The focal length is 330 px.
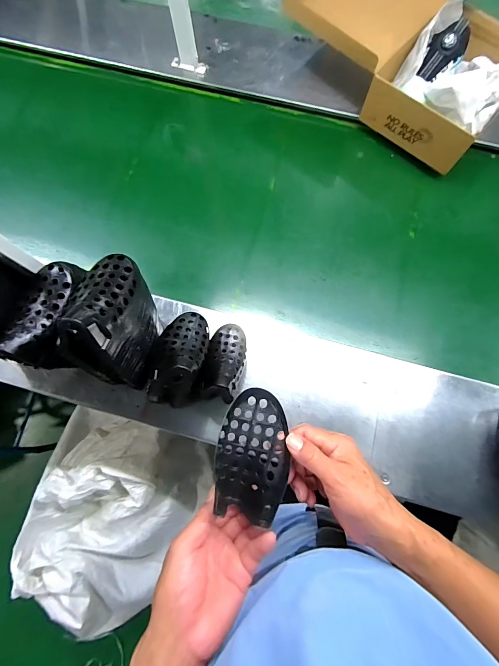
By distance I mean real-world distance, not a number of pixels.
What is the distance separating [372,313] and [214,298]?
33.4 cm

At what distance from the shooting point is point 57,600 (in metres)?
0.859

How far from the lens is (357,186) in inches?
29.10

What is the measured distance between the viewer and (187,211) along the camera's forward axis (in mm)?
742

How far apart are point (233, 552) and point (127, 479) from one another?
2.052 ft

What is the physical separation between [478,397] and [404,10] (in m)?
0.839

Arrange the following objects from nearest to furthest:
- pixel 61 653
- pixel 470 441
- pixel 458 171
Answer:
1. pixel 470 441
2. pixel 458 171
3. pixel 61 653

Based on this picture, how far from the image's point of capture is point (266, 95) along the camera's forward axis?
0.782 meters

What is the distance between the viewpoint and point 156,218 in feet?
2.439

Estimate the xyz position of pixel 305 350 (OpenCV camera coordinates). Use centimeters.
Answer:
(11.5, 2.8, 66.7)

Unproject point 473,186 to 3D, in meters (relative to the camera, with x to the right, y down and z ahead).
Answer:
(0.510, -0.337, 0.703)

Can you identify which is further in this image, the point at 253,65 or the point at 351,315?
the point at 253,65

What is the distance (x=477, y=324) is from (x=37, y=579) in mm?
1218

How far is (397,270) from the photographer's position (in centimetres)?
70.0

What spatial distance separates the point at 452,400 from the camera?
61.9 cm

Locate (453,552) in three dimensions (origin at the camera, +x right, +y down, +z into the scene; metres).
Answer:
(0.186, 0.196, 0.316)

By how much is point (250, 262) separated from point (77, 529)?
0.891 m

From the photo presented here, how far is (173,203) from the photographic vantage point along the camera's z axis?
0.749 meters

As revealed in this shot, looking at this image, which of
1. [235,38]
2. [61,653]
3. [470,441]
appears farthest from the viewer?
[61,653]

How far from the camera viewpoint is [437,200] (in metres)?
0.722

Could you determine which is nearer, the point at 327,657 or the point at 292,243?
the point at 327,657

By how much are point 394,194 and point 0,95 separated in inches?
40.19

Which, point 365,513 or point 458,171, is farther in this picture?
point 458,171
